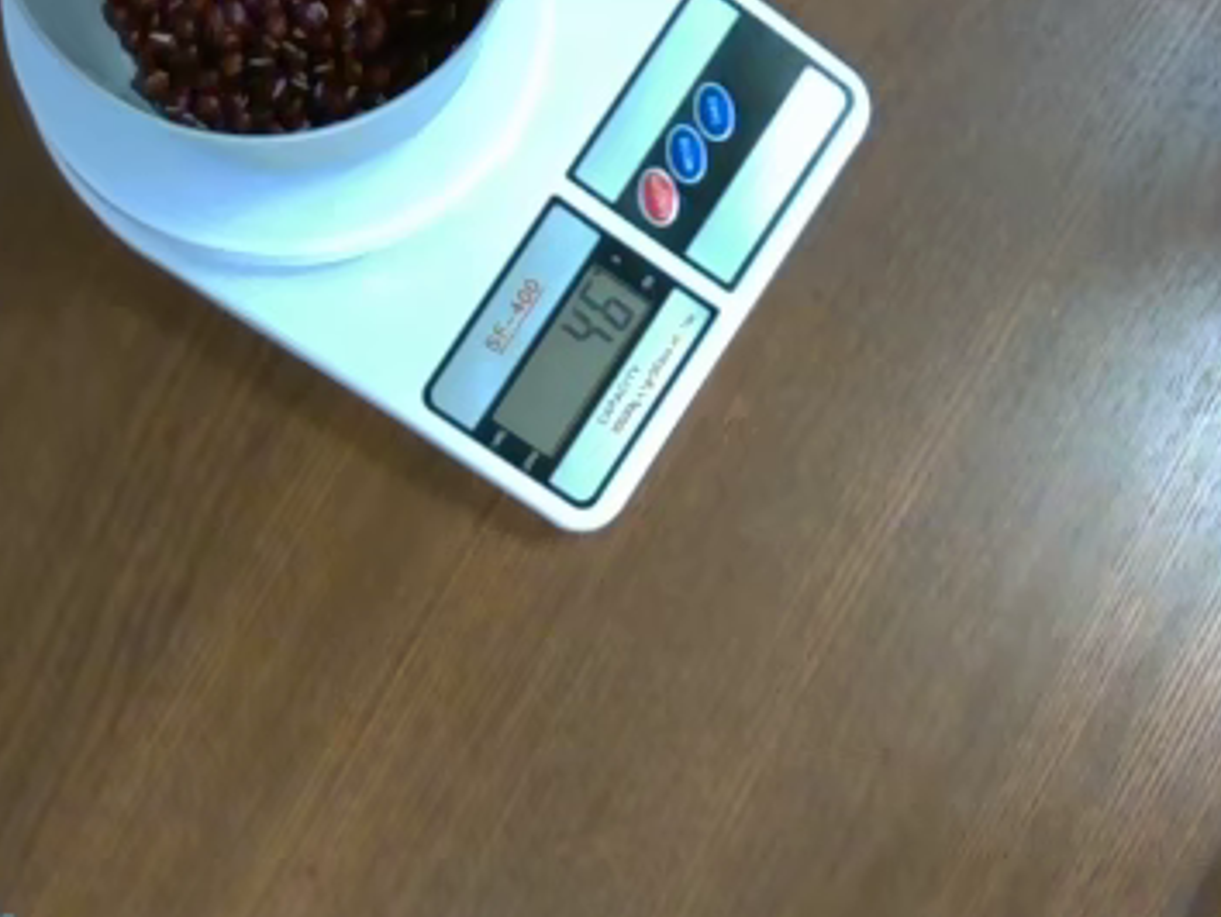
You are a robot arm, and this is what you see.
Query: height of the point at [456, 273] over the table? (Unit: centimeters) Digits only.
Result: 2.3
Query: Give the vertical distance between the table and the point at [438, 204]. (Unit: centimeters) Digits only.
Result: 3.1
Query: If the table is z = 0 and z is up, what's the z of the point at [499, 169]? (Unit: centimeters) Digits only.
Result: 2.4
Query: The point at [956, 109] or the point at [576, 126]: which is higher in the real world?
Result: point at [576, 126]
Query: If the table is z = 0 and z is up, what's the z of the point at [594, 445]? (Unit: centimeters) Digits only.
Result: 1.6
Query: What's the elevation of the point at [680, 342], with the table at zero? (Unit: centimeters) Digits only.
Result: 1.6
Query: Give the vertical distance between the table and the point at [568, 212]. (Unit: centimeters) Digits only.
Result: 2.1
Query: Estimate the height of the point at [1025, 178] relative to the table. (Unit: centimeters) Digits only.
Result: 0.0
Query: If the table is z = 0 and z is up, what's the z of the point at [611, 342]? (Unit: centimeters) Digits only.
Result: 1.8
